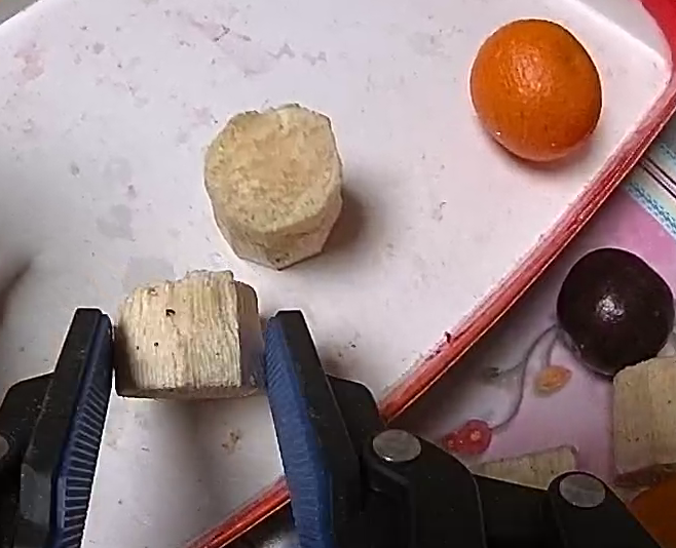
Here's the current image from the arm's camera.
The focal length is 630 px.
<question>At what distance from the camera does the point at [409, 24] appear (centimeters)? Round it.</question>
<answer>19 centimeters</answer>
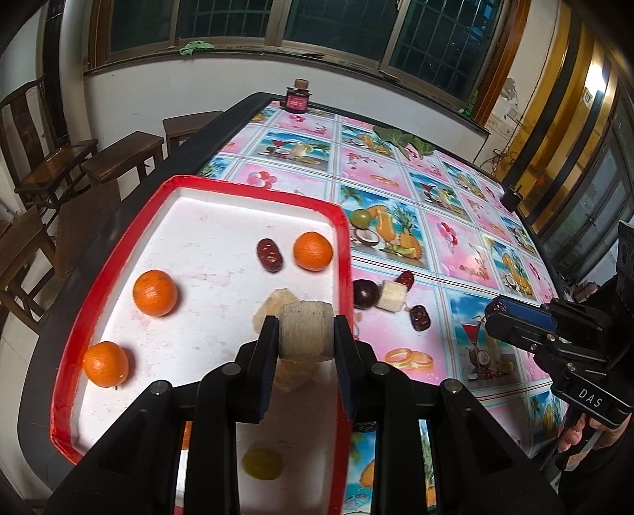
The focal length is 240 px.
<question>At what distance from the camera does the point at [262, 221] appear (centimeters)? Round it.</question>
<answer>26 centimeters</answer>
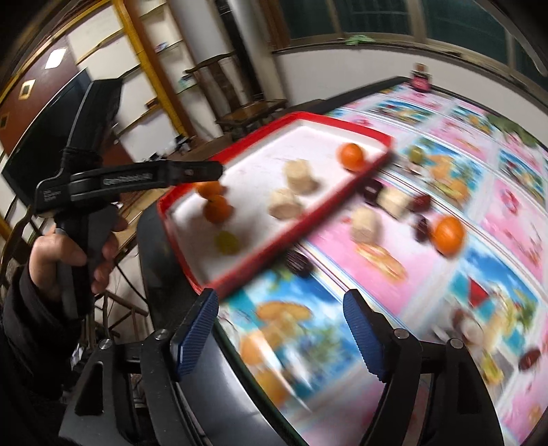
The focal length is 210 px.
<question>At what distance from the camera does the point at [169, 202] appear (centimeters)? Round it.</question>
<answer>29 centimeters</answer>
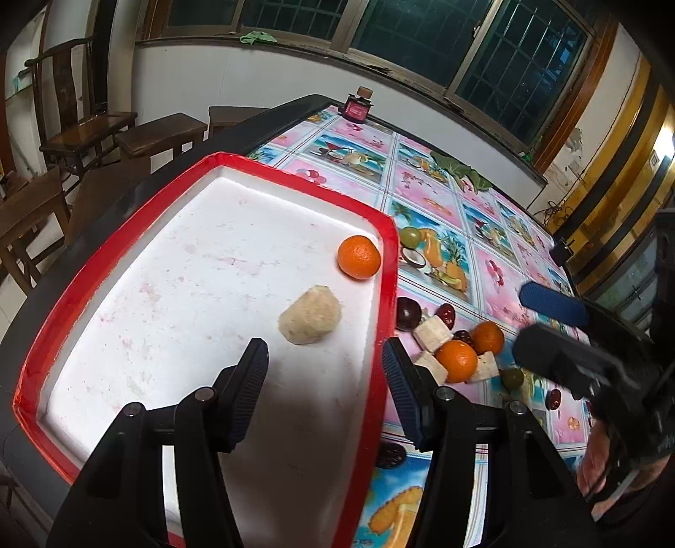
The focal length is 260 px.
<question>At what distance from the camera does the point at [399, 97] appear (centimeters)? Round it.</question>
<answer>104 centimeters</answer>
